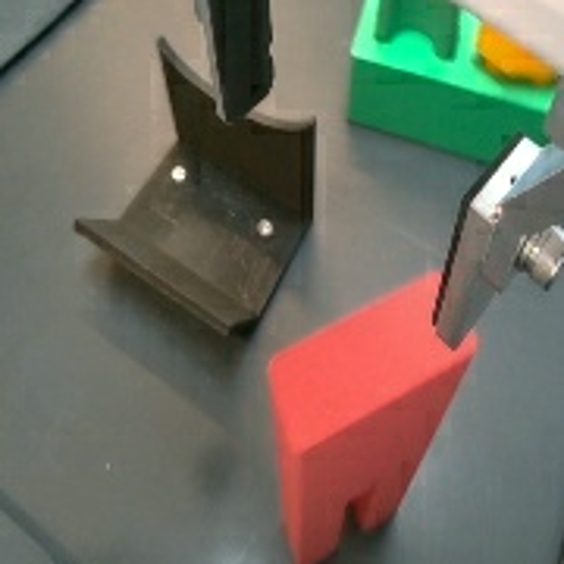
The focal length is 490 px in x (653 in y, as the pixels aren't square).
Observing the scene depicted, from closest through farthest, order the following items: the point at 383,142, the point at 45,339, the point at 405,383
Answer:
the point at 405,383, the point at 45,339, the point at 383,142

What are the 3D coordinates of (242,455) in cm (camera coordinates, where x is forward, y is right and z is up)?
(29.2, -2.3, -7.8)

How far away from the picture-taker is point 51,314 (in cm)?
33.7

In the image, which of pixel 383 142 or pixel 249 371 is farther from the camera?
pixel 383 142

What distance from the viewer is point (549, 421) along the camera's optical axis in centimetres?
29.2

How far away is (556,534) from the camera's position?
0.870ft

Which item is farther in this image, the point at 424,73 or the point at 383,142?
the point at 383,142

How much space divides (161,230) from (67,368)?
0.302 feet

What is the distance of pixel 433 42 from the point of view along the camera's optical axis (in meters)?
0.36

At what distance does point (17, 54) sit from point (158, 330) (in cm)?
25.6

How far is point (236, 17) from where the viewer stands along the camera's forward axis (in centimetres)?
15.4

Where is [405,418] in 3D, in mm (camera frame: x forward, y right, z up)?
(163, 42, -35)

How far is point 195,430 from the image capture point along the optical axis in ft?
0.98

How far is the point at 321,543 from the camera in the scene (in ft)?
0.78

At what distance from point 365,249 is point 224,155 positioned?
0.12 metres

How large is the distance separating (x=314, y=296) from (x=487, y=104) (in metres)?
0.16

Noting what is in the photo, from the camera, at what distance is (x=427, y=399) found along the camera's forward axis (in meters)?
0.16

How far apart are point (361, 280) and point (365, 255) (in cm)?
1.6

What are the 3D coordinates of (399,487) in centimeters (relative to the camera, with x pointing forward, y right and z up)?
(23.4, 5.7, -7.5)

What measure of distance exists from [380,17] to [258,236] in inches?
6.02

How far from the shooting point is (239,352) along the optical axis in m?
0.32

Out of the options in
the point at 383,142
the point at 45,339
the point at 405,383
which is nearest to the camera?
the point at 405,383
